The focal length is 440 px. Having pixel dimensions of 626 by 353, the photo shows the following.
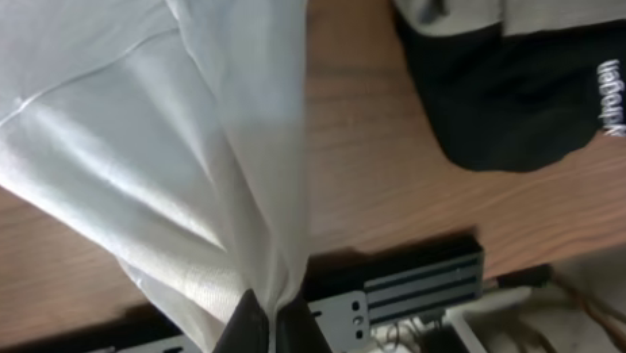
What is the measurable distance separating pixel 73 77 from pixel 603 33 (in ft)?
0.936

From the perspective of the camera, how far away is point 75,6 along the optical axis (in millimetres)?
217

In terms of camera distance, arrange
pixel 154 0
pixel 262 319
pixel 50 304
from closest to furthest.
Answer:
pixel 262 319, pixel 154 0, pixel 50 304

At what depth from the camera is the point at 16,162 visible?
0.239 meters

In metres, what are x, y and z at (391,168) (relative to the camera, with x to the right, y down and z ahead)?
(0.056, -0.006, 0.326)

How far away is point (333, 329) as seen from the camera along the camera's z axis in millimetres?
347

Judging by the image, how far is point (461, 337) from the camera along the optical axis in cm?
169.9

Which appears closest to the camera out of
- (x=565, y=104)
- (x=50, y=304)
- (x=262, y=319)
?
(x=262, y=319)

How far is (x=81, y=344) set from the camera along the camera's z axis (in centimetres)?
33.2

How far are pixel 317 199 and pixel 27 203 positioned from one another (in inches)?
7.77

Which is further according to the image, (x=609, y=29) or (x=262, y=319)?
(x=609, y=29)

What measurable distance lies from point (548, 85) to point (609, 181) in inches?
6.98

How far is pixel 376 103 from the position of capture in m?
0.295

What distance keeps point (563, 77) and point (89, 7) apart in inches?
10.34

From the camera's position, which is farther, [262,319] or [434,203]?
[434,203]

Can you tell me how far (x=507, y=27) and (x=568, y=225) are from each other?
24.4cm

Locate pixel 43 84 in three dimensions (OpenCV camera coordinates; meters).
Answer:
(-0.149, -0.051, 0.228)

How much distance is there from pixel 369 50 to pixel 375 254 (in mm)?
170

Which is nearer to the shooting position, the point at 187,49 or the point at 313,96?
the point at 187,49

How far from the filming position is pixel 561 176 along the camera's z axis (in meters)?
0.369

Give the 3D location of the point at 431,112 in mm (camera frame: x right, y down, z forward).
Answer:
(72, -39, 276)

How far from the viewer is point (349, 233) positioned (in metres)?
0.349

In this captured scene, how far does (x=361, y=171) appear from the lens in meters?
0.321
